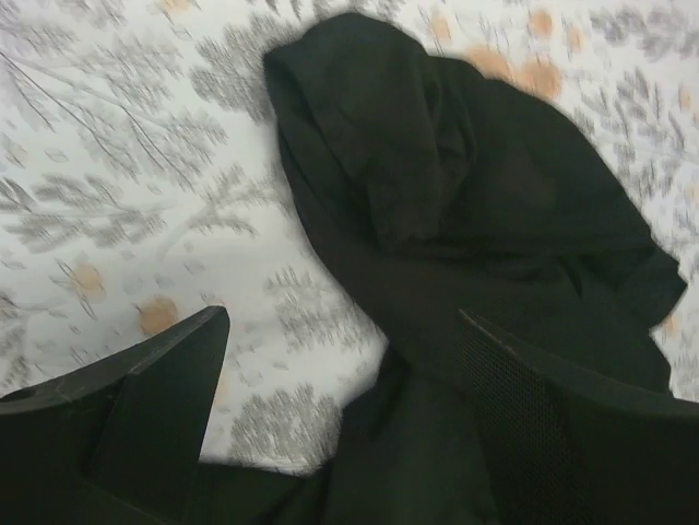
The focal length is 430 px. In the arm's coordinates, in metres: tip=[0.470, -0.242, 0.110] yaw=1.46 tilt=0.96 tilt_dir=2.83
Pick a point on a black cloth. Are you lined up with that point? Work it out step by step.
Black cloth: pixel (450, 196)
Going straight down, the gripper lands at: (294, 308)
Offset right in the image ≈ 0.078 m
Offset up in the image ≈ 0.060 m
Image right, in the arm's axes = (cos(yaw), sin(yaw)) = (cos(1.46), sin(1.46)) = (0.111, 0.994)
Image up, in the arm's axes = (-sin(yaw), cos(yaw)) = (-0.994, 0.111)
Move = offset right · image right + offset up · image up = 0.078 · (0.111, 0.994) + 0.060 · (-0.994, 0.111) = (-0.051, 0.084) m
New position = tip + move = (0.470, -0.242) + (-0.051, 0.084) = (0.419, -0.158) m
Length of the move = √((-0.051)² + 0.084²) = 0.098 m
Lined up (within 0.02 m)? 0.098 ≥ 0.02, so no
